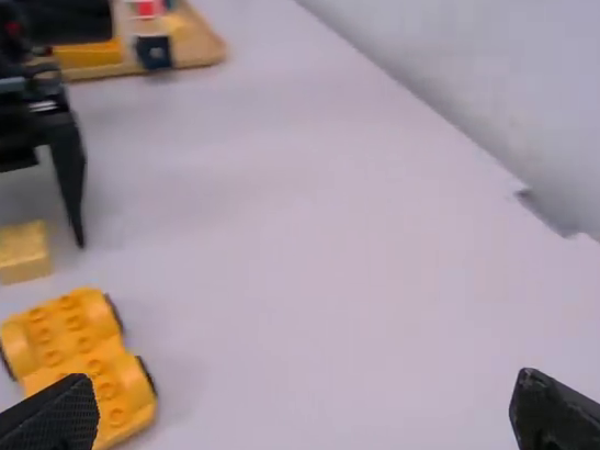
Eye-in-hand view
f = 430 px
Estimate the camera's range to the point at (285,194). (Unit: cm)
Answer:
38.1
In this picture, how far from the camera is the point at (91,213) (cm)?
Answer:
33.2
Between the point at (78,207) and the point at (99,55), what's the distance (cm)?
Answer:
24.6
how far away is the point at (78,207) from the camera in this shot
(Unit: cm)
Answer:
28.7
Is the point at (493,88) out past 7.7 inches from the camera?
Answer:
Yes
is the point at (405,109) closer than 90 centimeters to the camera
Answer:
Yes
